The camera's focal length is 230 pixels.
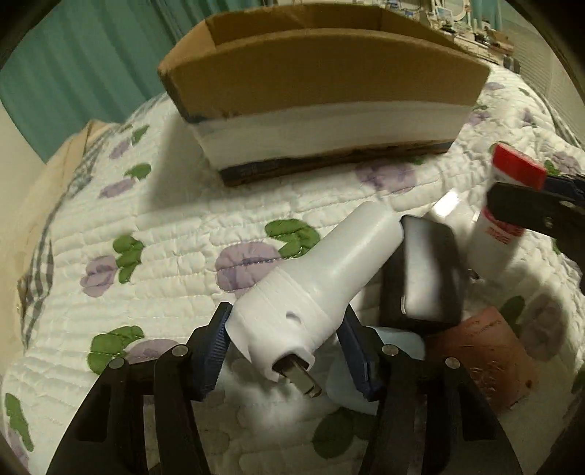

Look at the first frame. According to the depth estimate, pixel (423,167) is fifteen centimetres from the camera.
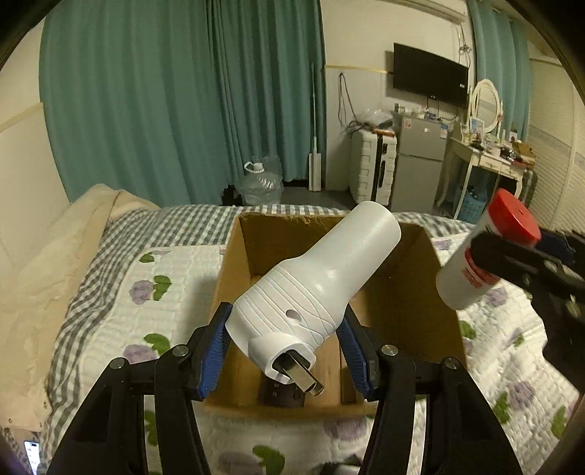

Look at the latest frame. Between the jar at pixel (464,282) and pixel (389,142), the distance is one hundred fifty-seven centimetres.
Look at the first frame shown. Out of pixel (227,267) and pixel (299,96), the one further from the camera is pixel (227,267).
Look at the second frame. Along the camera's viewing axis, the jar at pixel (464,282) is ten centimetres out.
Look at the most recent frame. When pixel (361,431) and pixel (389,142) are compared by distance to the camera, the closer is pixel (361,431).
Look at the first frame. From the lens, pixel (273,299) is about nine centimetres away.
